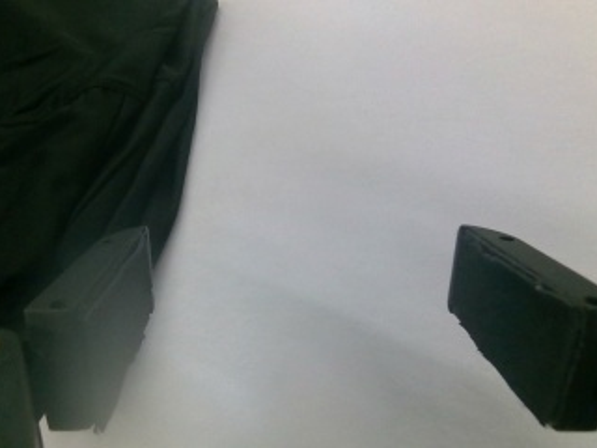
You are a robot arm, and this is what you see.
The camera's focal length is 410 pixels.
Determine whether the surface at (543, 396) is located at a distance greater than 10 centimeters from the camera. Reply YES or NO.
NO
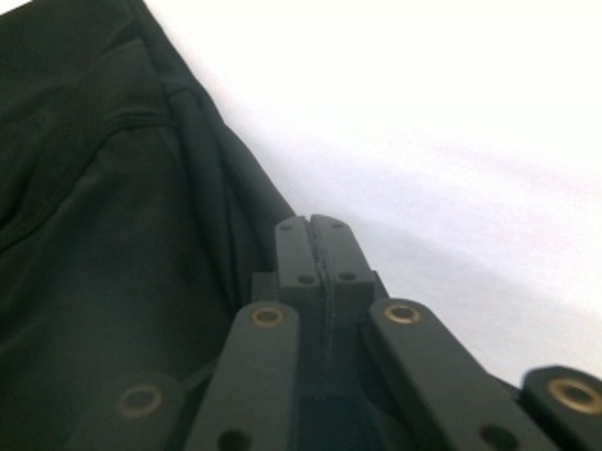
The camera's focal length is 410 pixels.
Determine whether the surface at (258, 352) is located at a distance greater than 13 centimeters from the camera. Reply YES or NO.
NO
